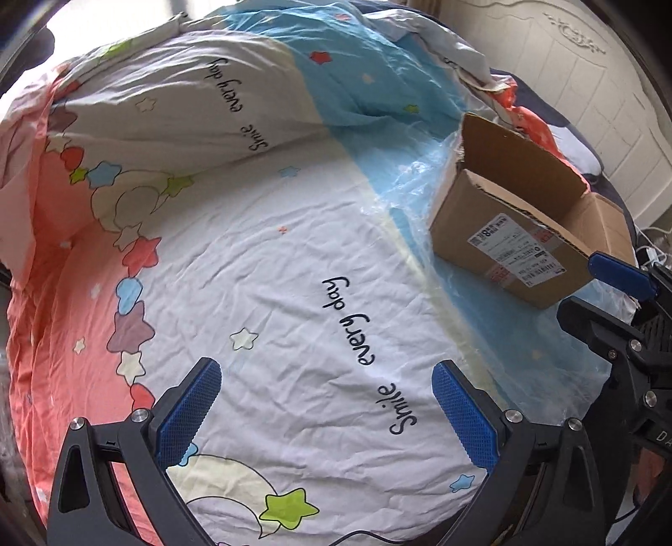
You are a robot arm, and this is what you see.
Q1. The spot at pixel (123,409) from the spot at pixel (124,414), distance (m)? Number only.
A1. 0.008

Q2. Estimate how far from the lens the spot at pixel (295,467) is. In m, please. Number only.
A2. 0.236

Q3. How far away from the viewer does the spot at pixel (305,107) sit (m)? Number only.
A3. 0.365

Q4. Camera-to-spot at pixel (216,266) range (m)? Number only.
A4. 0.333

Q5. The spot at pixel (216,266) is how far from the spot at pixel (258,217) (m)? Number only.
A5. 0.096

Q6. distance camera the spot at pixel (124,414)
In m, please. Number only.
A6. 0.244

